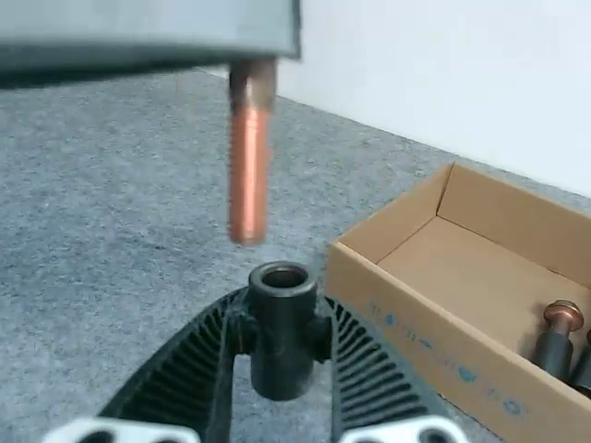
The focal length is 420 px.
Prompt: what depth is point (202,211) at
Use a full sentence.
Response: The z-distance from the camera to point (202,211) is 34.4 centimetres.

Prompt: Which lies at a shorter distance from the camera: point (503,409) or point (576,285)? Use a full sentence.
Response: Of point (503,409) and point (576,285), the lower depth value goes to point (503,409).

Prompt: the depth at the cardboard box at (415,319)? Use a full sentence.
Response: The cardboard box at (415,319) has a depth from the camera of 20.8 centimetres.

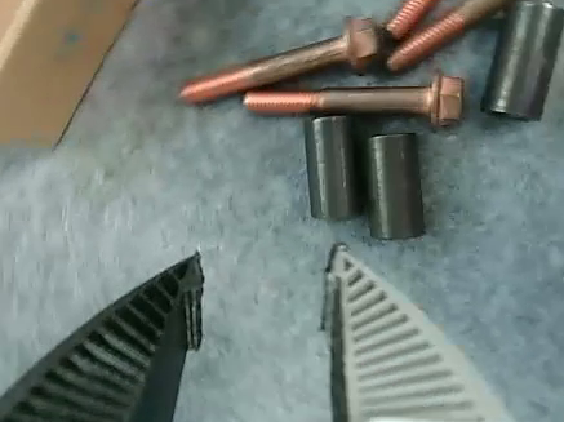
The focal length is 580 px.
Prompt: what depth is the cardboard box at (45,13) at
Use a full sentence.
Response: The z-distance from the camera to the cardboard box at (45,13) is 18.2 centimetres.

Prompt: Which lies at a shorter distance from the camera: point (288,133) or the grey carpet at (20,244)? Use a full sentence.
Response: Of point (288,133) and the grey carpet at (20,244), the lower depth value goes to point (288,133).

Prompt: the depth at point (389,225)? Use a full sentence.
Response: Point (389,225) has a depth from the camera of 19.2 centimetres.

